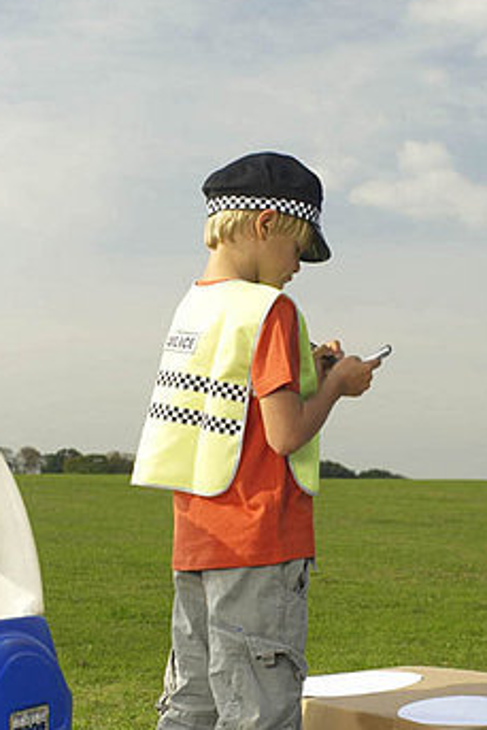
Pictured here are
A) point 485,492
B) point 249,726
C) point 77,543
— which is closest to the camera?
point 249,726

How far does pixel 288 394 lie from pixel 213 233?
1.92ft

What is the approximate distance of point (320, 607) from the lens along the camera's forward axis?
35.5ft

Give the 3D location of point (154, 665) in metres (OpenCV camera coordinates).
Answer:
(-0.51, 1.70, 7.82)

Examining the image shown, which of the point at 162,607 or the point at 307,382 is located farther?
the point at 162,607

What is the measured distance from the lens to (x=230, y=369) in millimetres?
3622

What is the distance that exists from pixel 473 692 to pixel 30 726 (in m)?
1.29

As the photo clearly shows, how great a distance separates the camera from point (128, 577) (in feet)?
41.3

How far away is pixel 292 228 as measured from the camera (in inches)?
149

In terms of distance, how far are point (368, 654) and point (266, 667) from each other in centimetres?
498

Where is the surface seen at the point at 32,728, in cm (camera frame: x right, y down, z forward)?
(-53, 91, 346)

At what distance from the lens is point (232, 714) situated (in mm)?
3533

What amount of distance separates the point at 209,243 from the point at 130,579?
886cm

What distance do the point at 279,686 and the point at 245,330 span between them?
925 mm

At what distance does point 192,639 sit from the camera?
3753 mm

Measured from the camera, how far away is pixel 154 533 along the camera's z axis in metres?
17.0

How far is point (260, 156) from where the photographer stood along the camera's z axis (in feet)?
12.6

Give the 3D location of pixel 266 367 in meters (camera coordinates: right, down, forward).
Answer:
(0.06, 0.01, 3.55)

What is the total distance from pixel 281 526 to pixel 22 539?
2.34 feet

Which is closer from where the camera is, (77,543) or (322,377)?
(322,377)

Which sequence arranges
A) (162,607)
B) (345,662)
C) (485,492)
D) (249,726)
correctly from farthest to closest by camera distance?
1. (485,492)
2. (162,607)
3. (345,662)
4. (249,726)

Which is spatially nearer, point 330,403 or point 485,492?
point 330,403

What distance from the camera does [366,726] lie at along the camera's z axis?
3.66m
